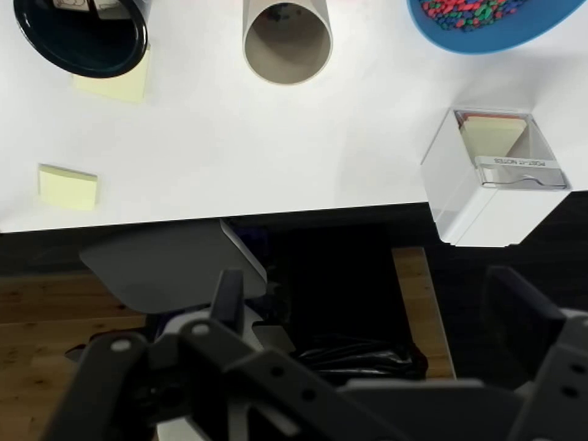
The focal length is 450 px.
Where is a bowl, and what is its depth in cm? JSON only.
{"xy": [505, 37], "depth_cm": 43.4}
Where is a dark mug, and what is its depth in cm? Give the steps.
Position in the image: (89, 35)
Opposite edges: (27, 38), (147, 38)
Size in the image = 147 − 27 = 120 px
Real size ≈ 10.5 cm
Distance from the camera = focal length × real size ÷ size in the image = 450 × 10.5 ÷ 120 = 39.4 cm
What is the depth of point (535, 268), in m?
2.42
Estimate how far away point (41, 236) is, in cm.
233.0
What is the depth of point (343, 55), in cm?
51.3
